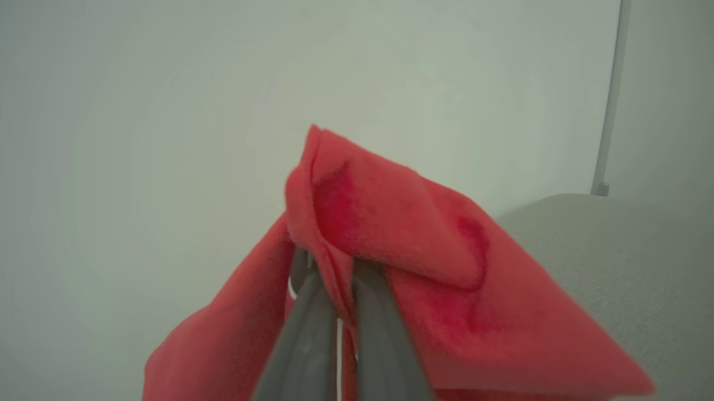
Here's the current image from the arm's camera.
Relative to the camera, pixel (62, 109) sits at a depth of 26.7 cm.
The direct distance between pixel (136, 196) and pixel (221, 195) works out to 9.6 cm.
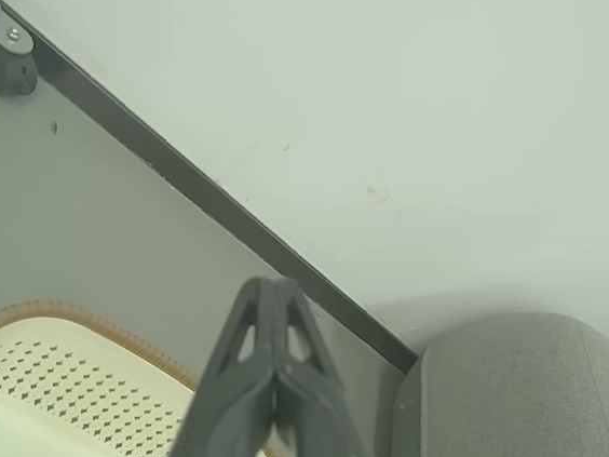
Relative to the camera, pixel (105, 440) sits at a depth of 47.8 cm.
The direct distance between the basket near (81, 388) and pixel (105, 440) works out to 7.7 cm.
